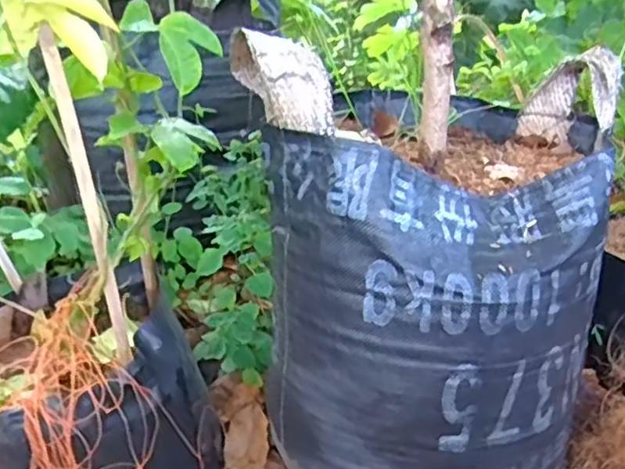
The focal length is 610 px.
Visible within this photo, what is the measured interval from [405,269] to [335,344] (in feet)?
0.364

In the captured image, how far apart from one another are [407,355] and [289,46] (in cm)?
29.0

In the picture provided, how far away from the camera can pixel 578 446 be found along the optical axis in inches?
27.44

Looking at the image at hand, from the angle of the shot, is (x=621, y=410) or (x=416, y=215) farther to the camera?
(x=621, y=410)

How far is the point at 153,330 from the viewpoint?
0.639 meters

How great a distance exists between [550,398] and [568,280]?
13.1 cm

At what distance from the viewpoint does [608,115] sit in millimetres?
645

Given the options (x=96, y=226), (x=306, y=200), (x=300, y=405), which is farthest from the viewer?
(x=300, y=405)

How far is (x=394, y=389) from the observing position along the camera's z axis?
0.564 meters

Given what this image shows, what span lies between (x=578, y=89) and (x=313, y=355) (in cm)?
45.9

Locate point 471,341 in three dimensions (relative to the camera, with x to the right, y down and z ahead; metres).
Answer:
(0.142, 0.096, 0.533)

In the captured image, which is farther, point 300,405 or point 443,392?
point 300,405

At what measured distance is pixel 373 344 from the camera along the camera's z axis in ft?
1.832

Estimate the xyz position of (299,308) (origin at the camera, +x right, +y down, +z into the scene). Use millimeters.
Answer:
(-10, 73, 607)

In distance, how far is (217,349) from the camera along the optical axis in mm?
812

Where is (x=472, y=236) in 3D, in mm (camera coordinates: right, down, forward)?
(149, 2, 554)

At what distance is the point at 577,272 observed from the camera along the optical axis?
21.68 inches

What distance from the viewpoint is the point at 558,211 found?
0.551 meters

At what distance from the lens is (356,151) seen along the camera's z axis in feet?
1.754

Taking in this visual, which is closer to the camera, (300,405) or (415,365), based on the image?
(415,365)

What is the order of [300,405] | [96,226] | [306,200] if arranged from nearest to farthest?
1. [96,226]
2. [306,200]
3. [300,405]

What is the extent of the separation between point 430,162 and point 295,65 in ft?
0.635

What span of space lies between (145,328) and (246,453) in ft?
0.716
